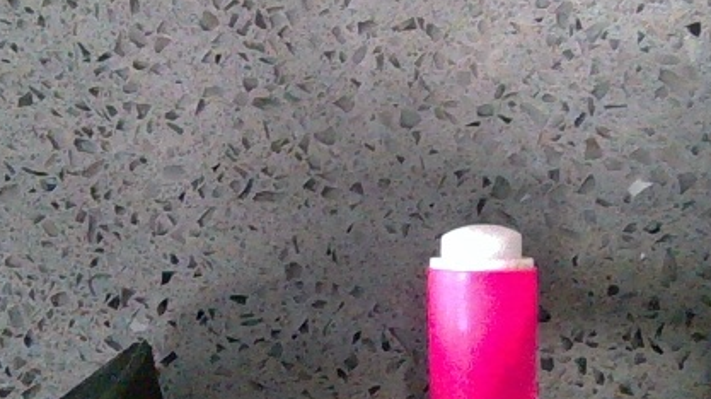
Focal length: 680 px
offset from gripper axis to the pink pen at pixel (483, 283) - 0.7 centimeters to the right, then 1.7 centimeters up
